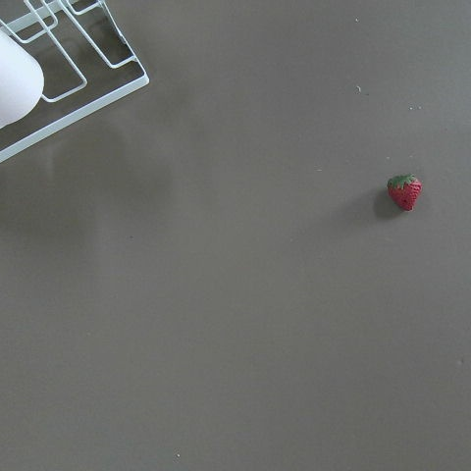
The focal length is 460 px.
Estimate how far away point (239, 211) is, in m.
0.46
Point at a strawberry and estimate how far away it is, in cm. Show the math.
Pixel: (403, 186)
Edges: (394, 200), (416, 178)
Apparent span = √((416 - 394)² + (200 - 178)²) = 31 px
True span ≈ 3.0 cm
Distance from the camera = focal length × true span / apparent span = 460 × 3.0 / 31 = 44.5 cm
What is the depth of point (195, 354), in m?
0.43
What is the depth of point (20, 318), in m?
0.42
